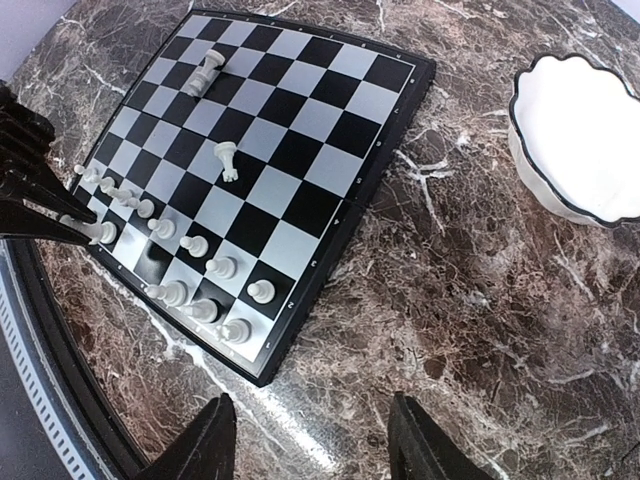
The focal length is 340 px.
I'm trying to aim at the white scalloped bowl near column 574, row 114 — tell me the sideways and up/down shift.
21.5 cm right; 9.0 cm up
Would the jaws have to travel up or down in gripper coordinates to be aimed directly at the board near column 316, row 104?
up
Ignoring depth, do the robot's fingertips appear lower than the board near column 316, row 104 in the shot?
yes
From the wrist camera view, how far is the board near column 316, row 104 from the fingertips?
22.4 cm
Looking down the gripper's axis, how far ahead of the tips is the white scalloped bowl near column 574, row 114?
17.3 cm
